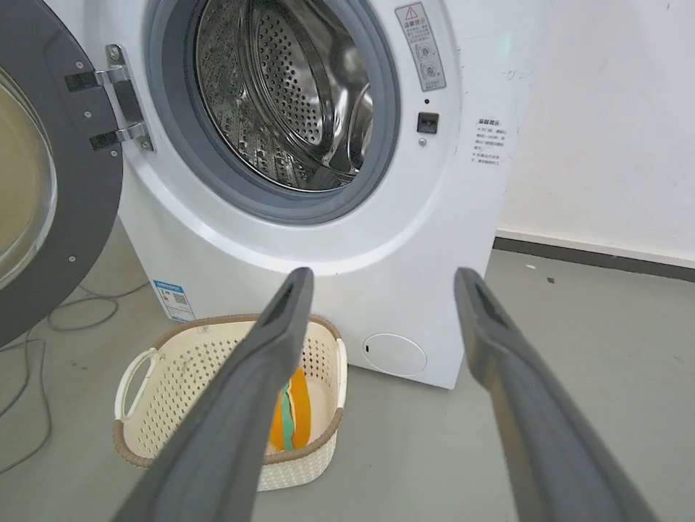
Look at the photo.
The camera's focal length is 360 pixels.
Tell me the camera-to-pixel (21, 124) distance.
40.5 cm
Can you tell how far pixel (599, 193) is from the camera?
81.3 cm
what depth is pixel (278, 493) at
53.4 cm
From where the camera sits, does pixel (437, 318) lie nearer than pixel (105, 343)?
Yes
